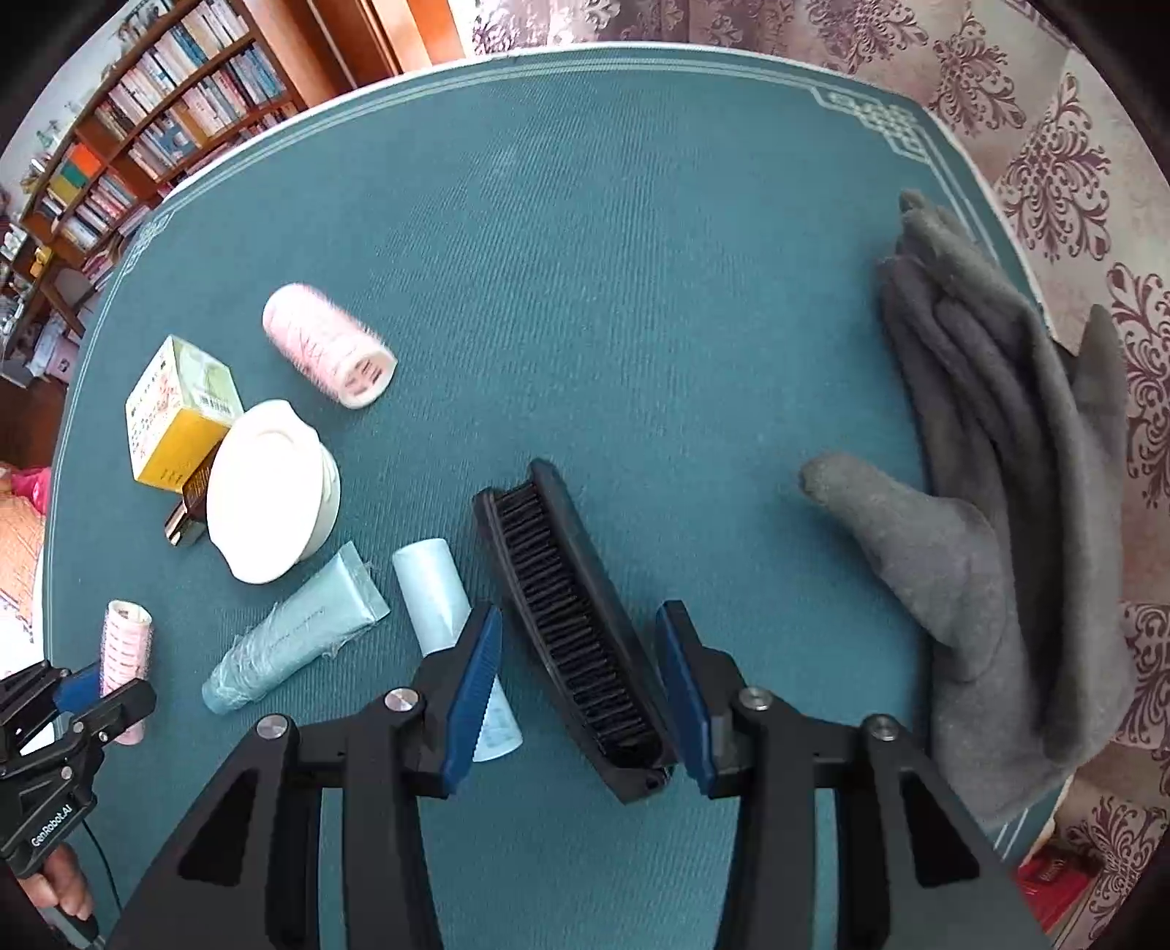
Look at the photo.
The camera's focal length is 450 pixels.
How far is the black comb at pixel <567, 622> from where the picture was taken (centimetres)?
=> 11.7 cm
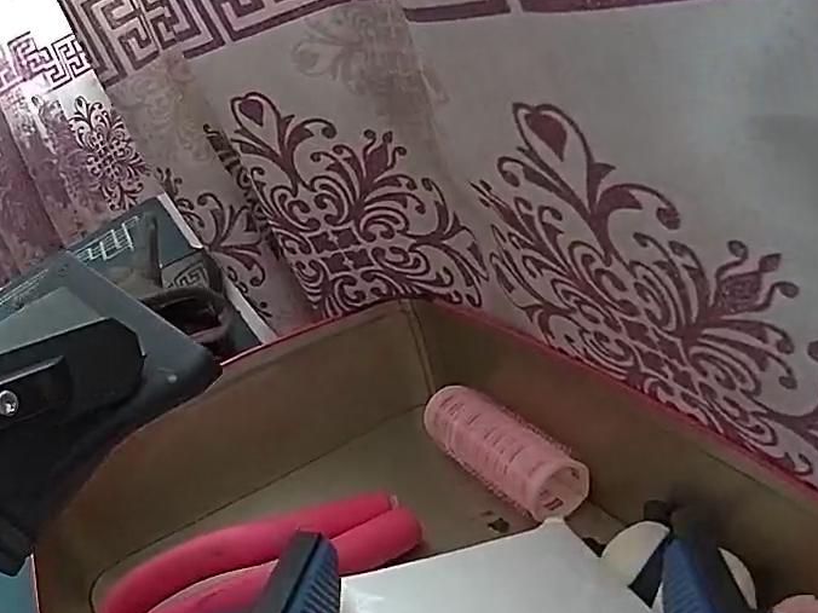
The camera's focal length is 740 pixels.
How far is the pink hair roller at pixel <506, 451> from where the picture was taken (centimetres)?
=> 25.3 cm
